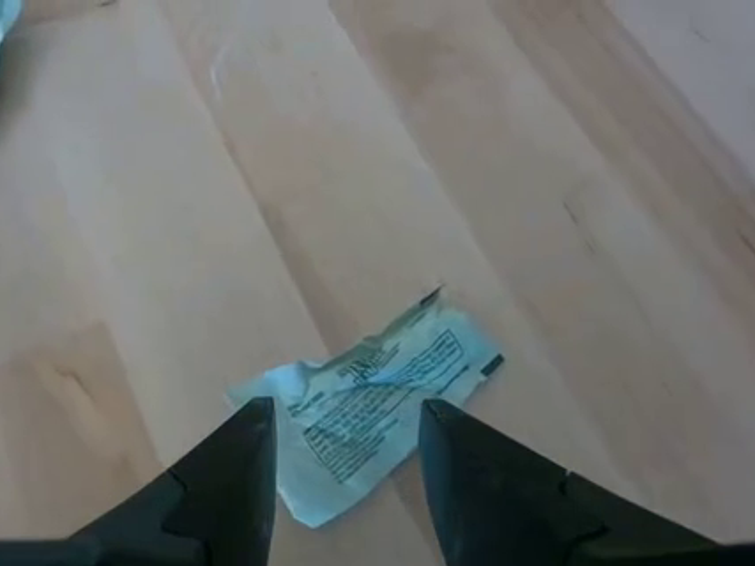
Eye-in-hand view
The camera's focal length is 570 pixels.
- fingertip plane to the lone crumpled pale-green paper sachet near [368, 398] (mm): 16
- lateral move to align with the lone crumpled pale-green paper sachet near [368, 398] (mm; count right as positive): 5
